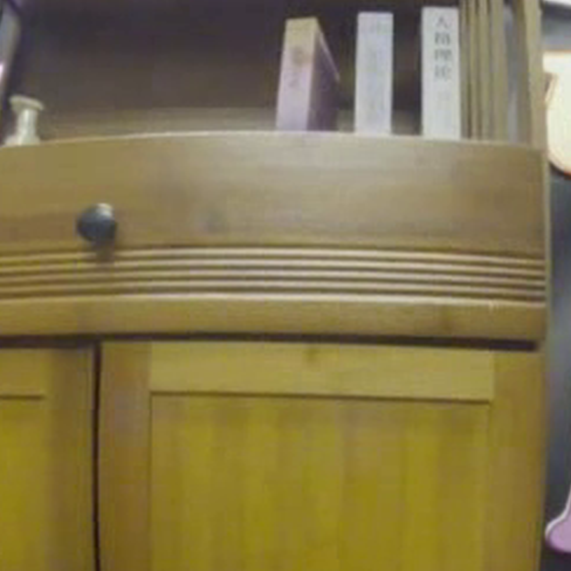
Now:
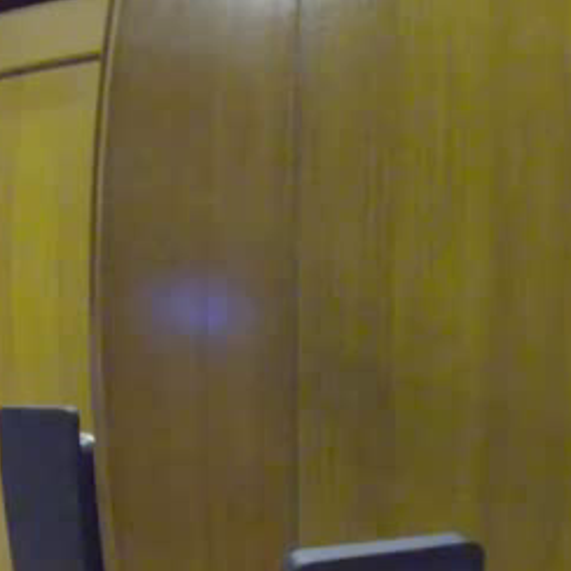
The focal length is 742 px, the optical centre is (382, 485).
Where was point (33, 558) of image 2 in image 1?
out of view
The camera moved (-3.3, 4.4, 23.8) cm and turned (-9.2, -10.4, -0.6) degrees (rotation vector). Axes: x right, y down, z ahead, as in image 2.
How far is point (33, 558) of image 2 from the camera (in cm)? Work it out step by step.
In image 1: out of view, so can't triangulate
Estimated depth ≈ 23.3 cm
